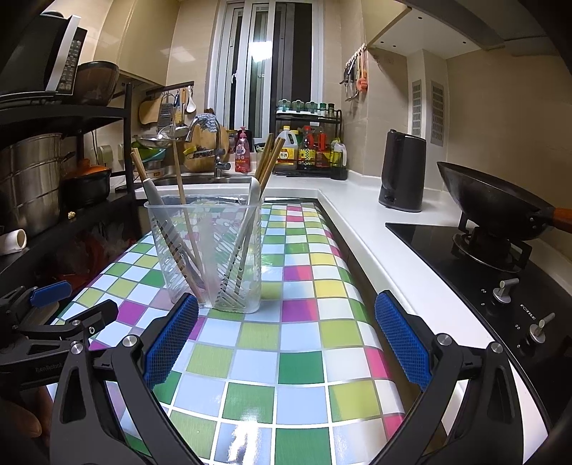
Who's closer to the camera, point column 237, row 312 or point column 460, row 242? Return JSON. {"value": "point column 237, row 312"}
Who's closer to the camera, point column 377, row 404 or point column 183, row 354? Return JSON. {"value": "point column 377, row 404"}
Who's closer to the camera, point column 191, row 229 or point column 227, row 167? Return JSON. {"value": "point column 191, row 229"}
